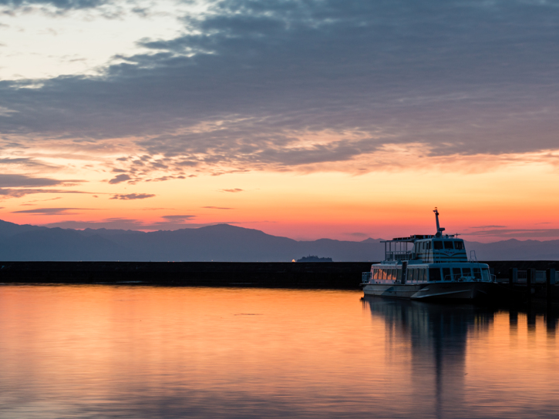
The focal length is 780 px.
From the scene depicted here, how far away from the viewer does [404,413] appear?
19.1 meters

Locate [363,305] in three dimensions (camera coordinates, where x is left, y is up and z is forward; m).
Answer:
(-6.89, -7.88, 63.77)

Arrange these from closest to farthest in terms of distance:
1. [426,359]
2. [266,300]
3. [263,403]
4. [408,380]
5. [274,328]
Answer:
[263,403]
[408,380]
[426,359]
[274,328]
[266,300]

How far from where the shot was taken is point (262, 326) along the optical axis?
1741 inches

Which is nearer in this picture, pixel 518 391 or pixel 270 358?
pixel 518 391

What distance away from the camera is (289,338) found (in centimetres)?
3795

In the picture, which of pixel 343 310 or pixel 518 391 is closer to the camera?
pixel 518 391

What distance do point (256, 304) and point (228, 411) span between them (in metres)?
45.0

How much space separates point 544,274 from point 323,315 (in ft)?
77.9

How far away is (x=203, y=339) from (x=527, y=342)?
15.1 metres

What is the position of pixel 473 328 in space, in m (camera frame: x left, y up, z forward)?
(-10.66, -6.57, 42.90)

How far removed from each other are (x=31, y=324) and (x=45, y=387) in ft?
78.2

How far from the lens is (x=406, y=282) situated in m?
67.1

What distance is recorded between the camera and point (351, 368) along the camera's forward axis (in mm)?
27515

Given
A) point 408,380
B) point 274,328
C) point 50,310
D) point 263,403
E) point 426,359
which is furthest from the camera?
point 50,310

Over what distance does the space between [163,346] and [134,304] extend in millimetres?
29697

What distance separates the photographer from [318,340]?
1456 inches

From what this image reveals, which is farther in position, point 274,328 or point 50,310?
point 50,310

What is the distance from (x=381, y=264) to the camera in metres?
74.7

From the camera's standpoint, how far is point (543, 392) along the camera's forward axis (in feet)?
72.7

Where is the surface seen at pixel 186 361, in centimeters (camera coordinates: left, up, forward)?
(353, -577, 2942)

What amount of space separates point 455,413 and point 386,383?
202 inches

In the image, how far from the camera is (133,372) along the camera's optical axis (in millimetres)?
26303
